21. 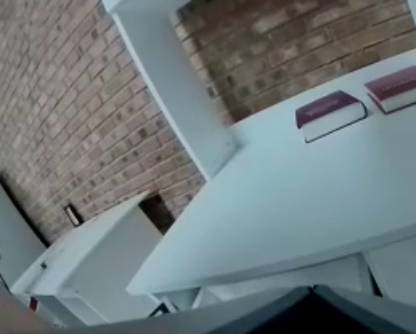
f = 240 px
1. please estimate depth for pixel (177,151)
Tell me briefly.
Pixel (177,151) has a depth from the camera of 108.3 cm.
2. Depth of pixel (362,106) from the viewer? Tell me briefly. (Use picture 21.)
Looking through the camera, pixel (362,106) is about 43.5 cm away.
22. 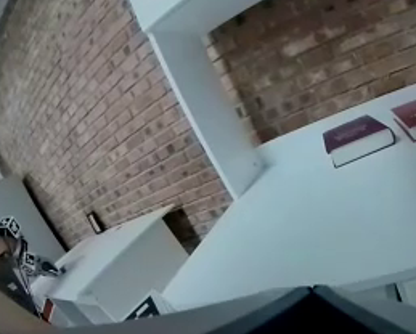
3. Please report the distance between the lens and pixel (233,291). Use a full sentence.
The estimated depth of pixel (233,291) from the camera is 32.2 cm.
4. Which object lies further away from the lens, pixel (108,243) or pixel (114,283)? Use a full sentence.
Between pixel (108,243) and pixel (114,283), the more distant from the lens is pixel (108,243).
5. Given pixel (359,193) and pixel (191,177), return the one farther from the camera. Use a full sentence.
Between pixel (359,193) and pixel (191,177), the greater distance from the camera belongs to pixel (191,177).
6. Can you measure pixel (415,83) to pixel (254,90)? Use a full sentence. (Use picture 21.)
A string stretched from pixel (415,83) to pixel (254,90) would measure 54.0 cm.
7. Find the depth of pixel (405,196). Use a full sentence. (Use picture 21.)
Seen from the camera, pixel (405,196) lies at a depth of 19.7 cm.
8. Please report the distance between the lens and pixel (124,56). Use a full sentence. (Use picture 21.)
Relative to the camera, pixel (124,56) sits at a depth of 98.7 cm.
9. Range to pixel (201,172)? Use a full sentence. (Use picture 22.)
The distance from the camera to pixel (201,172) comes out to 110.3 cm.
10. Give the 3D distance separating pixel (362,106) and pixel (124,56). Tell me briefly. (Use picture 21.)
The distance separating pixel (362,106) and pixel (124,56) is roughly 91.7 cm.
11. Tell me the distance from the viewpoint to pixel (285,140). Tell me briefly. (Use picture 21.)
Pixel (285,140) lies at roughly 62.4 cm from the camera.
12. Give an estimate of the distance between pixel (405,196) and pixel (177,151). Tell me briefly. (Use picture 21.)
The distance from pixel (405,196) to pixel (177,151) is 95.2 cm.
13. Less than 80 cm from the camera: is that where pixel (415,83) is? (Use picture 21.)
yes
